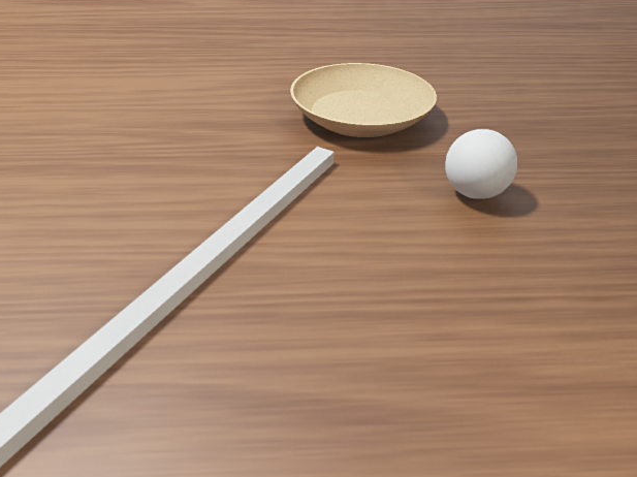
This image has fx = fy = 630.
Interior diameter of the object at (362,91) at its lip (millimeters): 106
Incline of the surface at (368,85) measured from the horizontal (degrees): 39
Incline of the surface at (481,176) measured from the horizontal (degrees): 80
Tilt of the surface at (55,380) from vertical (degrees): 90
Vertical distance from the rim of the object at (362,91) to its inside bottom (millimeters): 17
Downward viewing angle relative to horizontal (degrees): 38
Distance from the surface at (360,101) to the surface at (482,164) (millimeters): 155
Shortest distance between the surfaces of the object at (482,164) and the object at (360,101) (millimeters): 48
